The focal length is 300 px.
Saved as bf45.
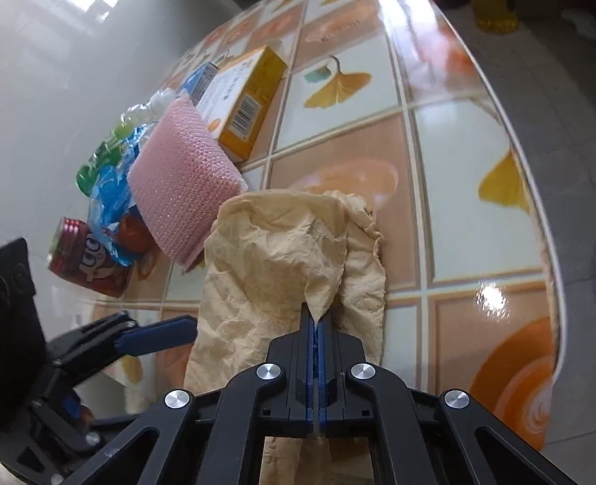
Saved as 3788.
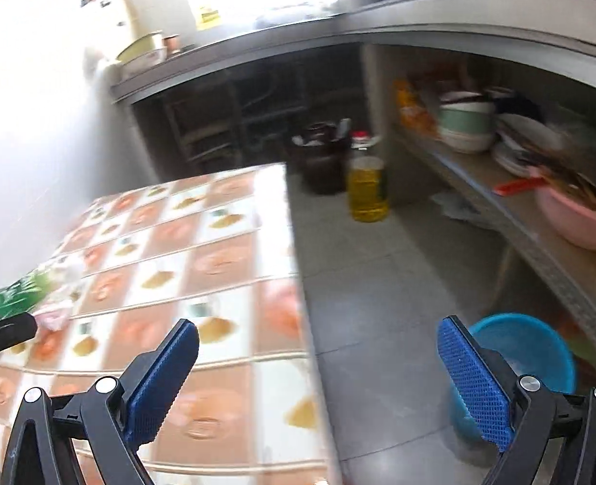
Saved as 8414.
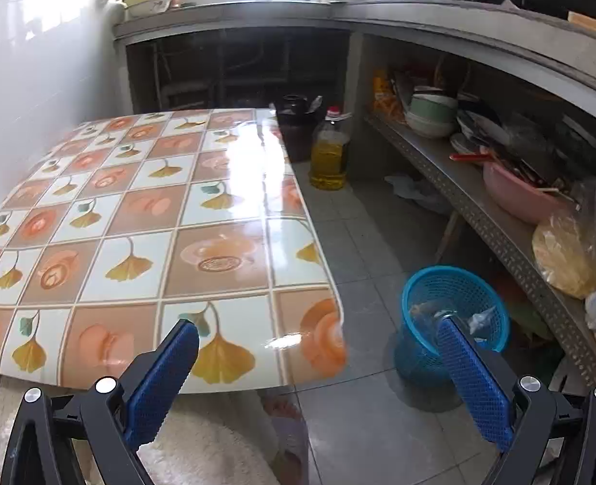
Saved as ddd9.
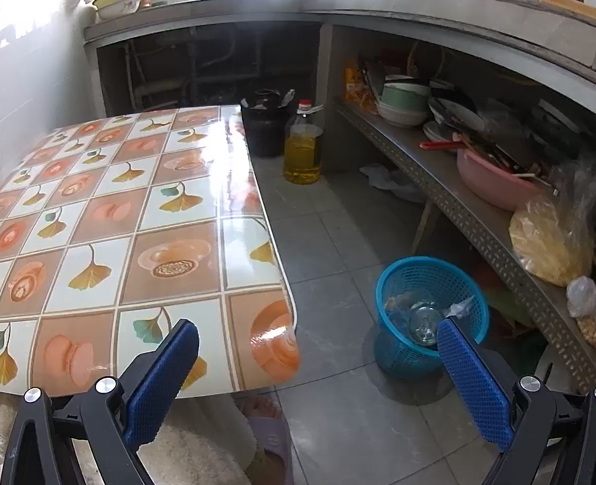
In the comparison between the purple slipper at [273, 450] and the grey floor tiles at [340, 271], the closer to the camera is the purple slipper.
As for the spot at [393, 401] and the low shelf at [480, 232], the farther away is the spot at [393, 401].
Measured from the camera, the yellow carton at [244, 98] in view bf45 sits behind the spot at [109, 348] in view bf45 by two inches.
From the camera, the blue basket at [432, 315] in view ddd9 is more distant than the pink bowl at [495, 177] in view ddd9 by five inches.
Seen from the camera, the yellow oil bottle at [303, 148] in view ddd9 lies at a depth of forty-six inches.
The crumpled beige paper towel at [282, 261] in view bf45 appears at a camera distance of four inches.
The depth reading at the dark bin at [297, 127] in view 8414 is fifty-one inches.
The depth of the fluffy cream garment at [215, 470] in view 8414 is seven inches.
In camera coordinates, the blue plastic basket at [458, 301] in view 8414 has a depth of twenty-five inches.
